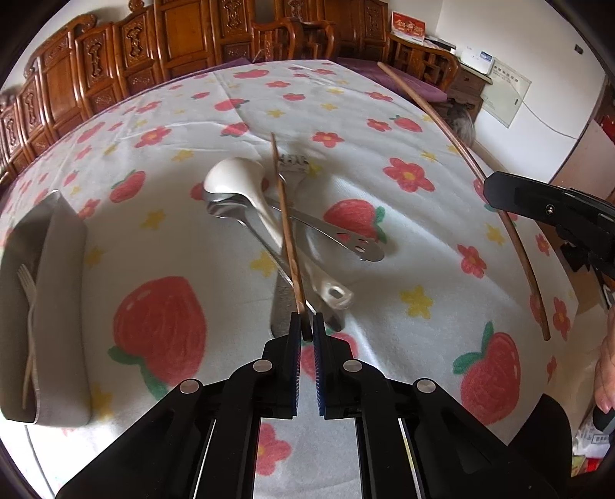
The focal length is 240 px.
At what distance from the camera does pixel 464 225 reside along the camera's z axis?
0.192 meters

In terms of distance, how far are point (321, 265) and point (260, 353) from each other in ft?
0.229

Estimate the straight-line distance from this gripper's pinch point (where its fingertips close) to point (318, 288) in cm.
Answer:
2.4

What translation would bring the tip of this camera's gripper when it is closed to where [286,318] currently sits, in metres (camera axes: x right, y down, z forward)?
(-0.012, 0.000, 0.009)

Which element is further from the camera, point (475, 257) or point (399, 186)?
point (399, 186)

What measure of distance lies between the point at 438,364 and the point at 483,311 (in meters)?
0.064

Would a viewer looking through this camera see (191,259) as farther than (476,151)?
No

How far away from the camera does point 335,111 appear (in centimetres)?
28.3

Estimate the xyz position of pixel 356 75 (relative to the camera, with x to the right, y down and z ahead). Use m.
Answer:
(0.113, -0.429, 0.412)

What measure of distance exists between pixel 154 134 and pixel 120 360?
29.2 centimetres

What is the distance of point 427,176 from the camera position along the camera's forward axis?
224 millimetres

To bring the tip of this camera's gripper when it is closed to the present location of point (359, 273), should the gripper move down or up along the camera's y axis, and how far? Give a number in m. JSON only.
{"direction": "up", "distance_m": 0.026}

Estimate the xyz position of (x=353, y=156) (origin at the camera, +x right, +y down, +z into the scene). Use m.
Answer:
(0.048, -0.109, 0.226)

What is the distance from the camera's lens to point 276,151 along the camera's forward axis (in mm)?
221

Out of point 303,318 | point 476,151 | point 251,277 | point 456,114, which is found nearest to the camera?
point 303,318

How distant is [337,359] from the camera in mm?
85

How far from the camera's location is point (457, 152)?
0.267m

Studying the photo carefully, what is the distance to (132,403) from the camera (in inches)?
3.92

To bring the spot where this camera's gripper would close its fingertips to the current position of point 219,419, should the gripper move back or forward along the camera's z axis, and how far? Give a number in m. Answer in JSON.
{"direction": "back", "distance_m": 0.078}

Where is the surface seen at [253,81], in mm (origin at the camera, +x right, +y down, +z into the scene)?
(-102, -341, 346)

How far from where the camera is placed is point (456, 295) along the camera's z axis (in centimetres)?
15.5

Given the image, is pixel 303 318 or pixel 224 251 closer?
pixel 303 318

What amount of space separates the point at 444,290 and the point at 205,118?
1.135ft

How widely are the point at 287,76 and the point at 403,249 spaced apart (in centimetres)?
43.3

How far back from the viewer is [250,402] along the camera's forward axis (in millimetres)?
61

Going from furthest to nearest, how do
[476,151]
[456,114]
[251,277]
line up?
1. [476,151]
2. [456,114]
3. [251,277]

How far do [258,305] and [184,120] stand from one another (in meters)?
0.297
